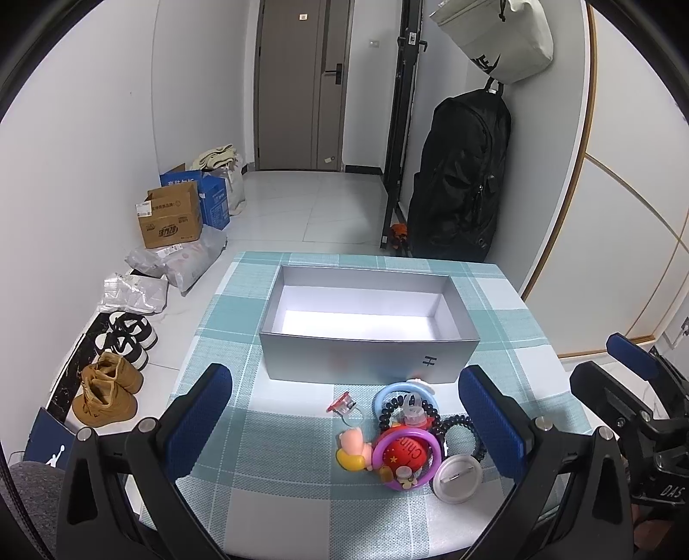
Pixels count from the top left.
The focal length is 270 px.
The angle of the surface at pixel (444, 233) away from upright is 4 degrees.
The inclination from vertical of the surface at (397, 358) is 0 degrees.
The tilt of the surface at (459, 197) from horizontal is 88 degrees.
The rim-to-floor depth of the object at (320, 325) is 5.9 cm.
